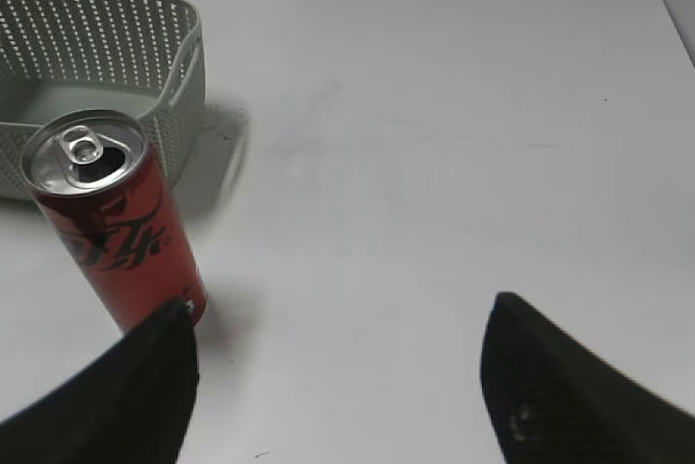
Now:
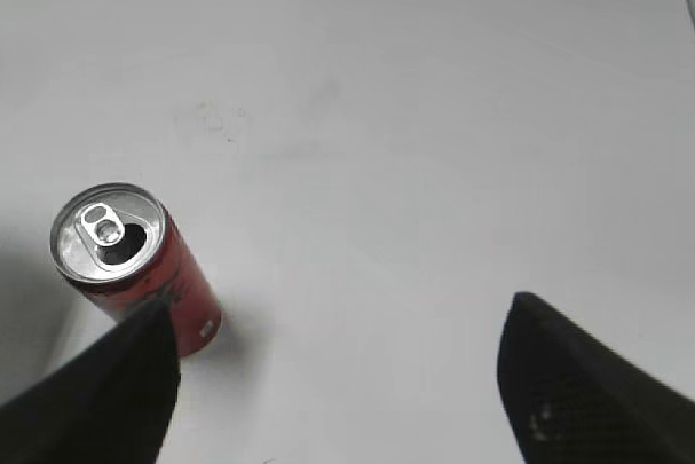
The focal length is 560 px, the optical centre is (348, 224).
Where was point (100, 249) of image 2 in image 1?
[74, 167]
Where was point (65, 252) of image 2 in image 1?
[36, 171]
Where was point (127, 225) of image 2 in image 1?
[107, 148]
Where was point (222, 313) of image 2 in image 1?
[207, 300]
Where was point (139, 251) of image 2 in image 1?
[114, 172]
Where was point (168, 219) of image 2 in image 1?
[151, 148]
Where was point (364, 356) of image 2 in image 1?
[364, 344]
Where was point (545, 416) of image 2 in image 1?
on the gripper
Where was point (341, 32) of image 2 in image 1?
[341, 49]
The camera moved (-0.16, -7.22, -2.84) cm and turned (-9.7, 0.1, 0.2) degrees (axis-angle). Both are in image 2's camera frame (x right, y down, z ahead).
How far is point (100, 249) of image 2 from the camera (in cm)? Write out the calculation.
In image 1: (74, 167)
Lens distortion: small
Without the rotation = (74, 167) rotated by (9.7, -0.1, -0.2) degrees = (64, 69)
Shift in y = 69 - 249 = -180 px
Pixels from centre = 69 - 224 = -155 px
Depth = (focal length * move down - pixels from centre * move ahead) / shift = (560 * (-7.22) - (-155) * (-2.84)) / (-180) = (-4043.2 - 440.2) / (-180) = -4483.4 / (-180) = 24.9 cm
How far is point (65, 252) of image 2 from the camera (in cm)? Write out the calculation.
In image 1: (36, 171)
Lens distortion: small
Without the rotation = (36, 171) rotated by (9.7, -0.1, -0.2) degrees = (25, 74)
Shift in y = 74 - 252 = -178 px
Pixels from centre = 74 - 224 = -150 px
Depth = (focal length * move down - pixels from centre * move ahead) / shift = (560 * (-7.22) - (-150) * (-2.84)) / (-178) = (-4043.2 - 426) / (-178) = -4469.2 / (-178) = 25.1 cm
